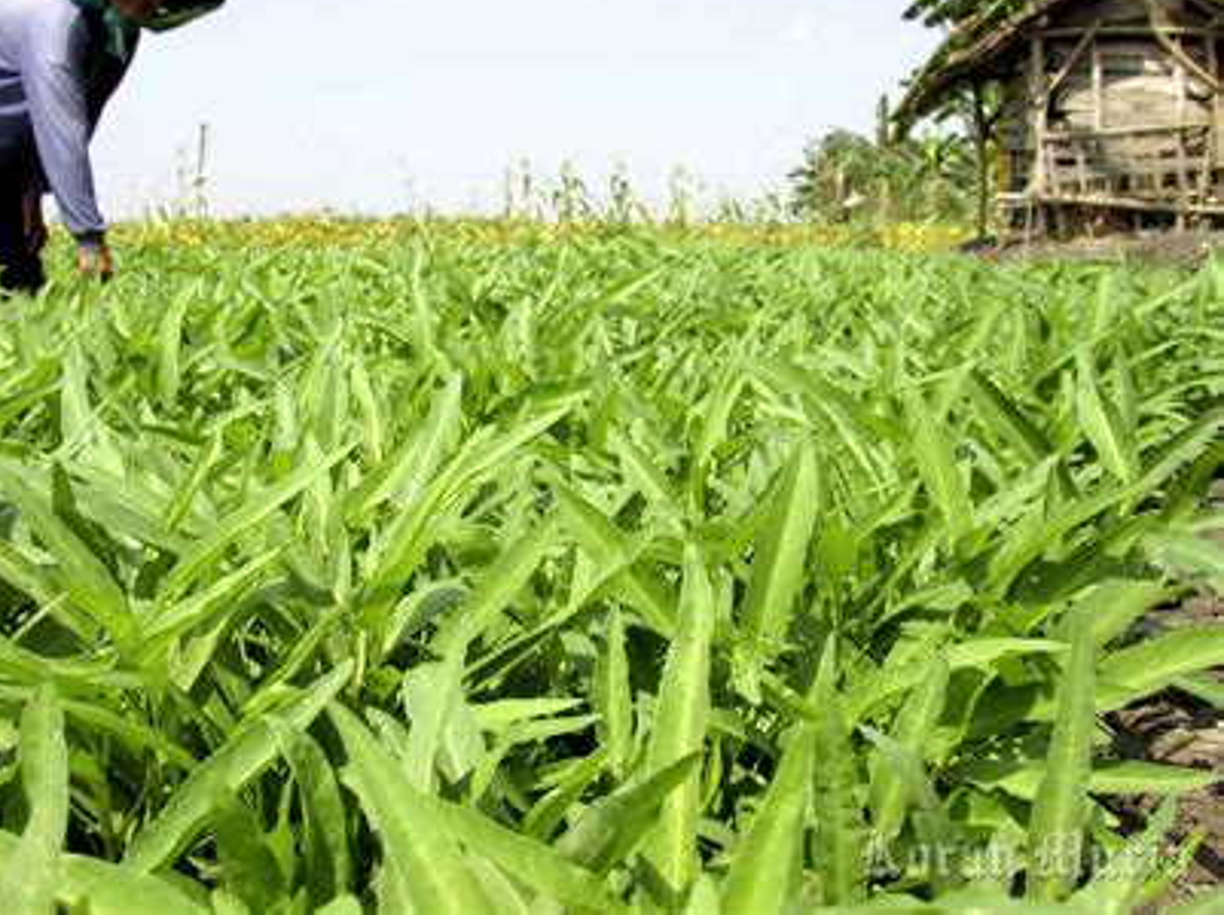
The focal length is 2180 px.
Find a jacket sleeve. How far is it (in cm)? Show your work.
Position in the image: (62, 117)
Edges: (44, 10), (80, 242)
Apparent span = √((80 - 44)² + (242 - 10)²) = 235 px
Real span ≈ 52.0 cm
Depth = focal length · real span / apparent span = 2180 · 52.0 / 235 = 482.4 cm
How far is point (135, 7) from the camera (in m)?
4.96
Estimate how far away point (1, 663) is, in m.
2.40
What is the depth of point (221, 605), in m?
2.46
